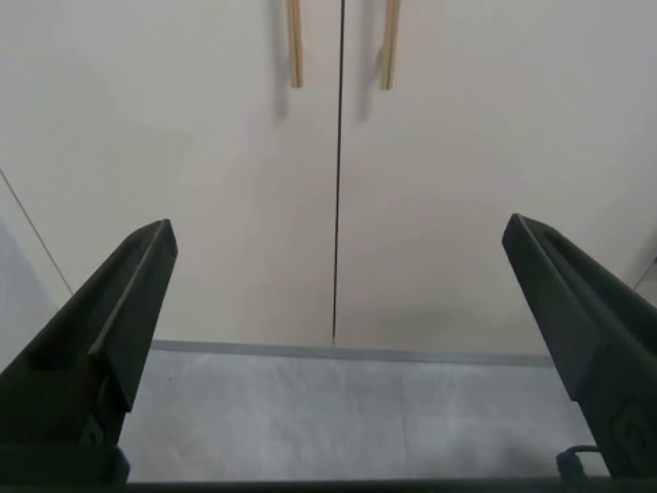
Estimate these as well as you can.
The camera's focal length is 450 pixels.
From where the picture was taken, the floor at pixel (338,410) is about 710mm away.
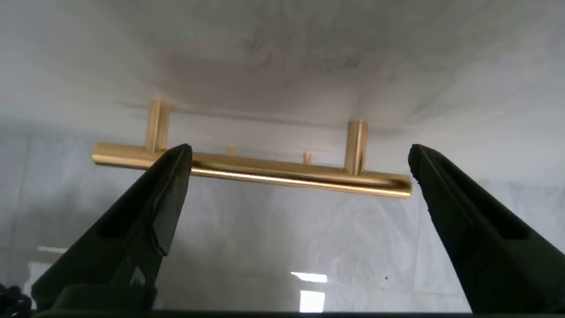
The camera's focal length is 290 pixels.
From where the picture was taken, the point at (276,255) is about 568mm away.
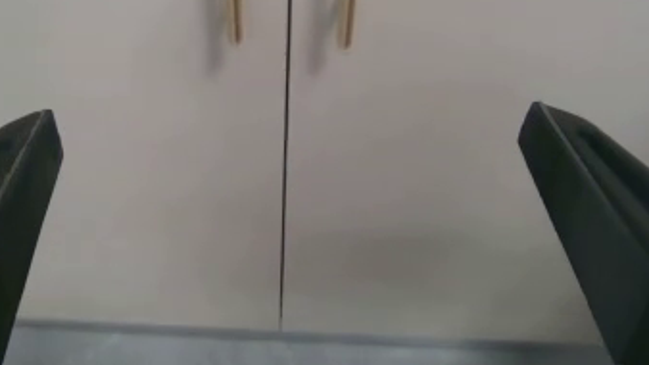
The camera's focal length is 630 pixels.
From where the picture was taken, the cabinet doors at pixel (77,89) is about 479mm away.
